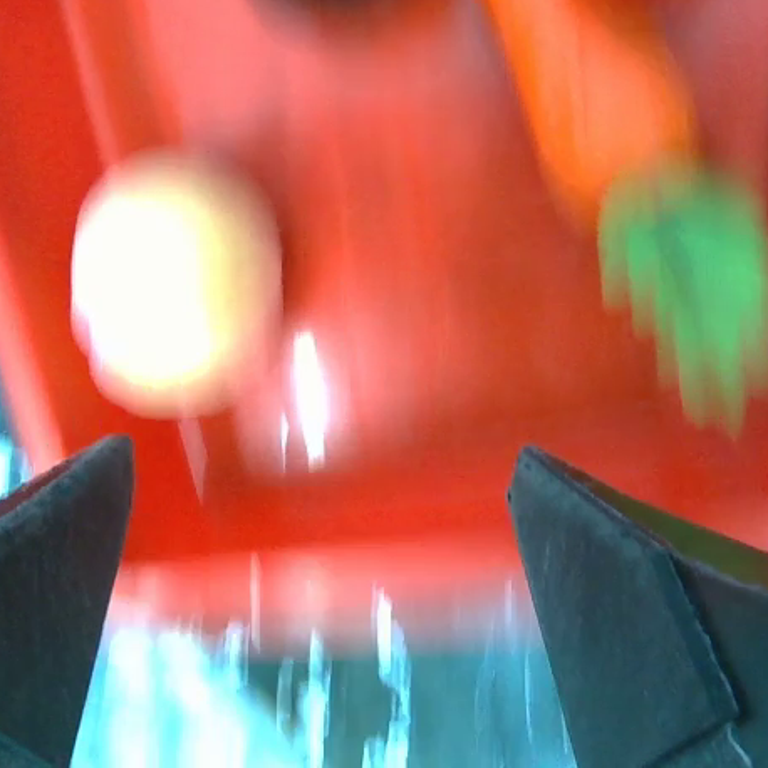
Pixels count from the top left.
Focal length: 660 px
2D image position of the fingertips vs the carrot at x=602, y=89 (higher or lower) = lower
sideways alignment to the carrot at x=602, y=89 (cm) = 8 to the right
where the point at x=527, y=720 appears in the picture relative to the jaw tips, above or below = below
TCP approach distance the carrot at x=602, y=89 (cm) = 10
